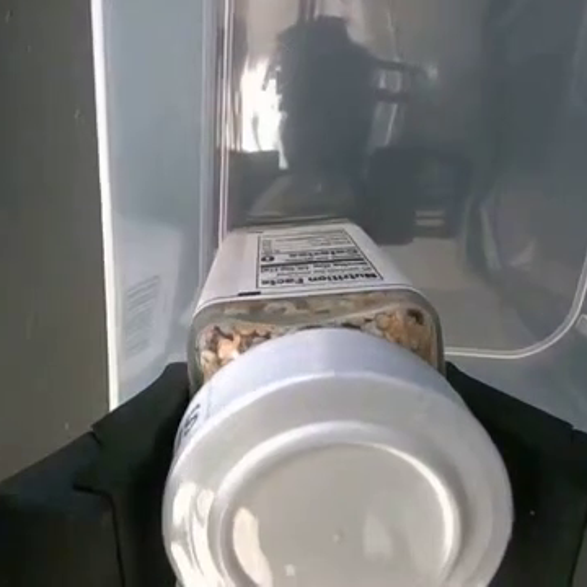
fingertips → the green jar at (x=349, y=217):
not visible
